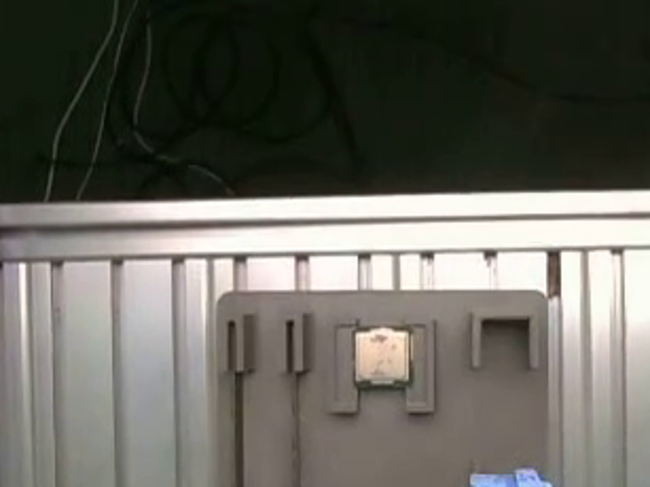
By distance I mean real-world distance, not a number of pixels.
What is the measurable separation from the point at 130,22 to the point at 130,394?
1.056 meters

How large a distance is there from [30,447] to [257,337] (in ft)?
0.550

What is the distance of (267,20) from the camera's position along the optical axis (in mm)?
1439

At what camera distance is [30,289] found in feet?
1.879

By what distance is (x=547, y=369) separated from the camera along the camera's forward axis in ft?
1.645

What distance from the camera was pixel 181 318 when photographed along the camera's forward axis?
1.811 ft

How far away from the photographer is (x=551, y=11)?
1350 mm

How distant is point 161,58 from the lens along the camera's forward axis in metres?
1.472

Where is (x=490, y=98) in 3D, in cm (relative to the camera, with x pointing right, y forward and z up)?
(26.6, 135.8, 23.2)

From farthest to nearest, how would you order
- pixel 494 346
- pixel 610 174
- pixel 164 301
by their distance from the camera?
pixel 610 174 > pixel 164 301 > pixel 494 346

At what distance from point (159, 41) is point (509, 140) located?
0.595m

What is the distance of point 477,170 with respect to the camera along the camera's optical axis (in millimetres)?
1354

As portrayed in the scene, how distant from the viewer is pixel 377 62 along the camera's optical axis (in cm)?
139.7

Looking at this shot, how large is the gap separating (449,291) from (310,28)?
98.5cm

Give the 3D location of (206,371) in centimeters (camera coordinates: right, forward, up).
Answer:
(-7.4, 54.5, -8.2)

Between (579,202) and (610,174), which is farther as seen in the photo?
(610,174)

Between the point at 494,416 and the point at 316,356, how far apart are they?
116 mm

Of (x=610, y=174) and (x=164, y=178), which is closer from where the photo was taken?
(x=610, y=174)

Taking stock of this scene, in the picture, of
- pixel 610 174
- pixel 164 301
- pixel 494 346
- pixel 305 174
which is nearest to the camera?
pixel 494 346

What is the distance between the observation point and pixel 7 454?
1.849 ft

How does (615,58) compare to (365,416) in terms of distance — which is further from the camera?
(615,58)

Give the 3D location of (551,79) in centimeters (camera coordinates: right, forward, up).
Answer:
(36.3, 134.2, 26.3)

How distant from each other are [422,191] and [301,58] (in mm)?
291
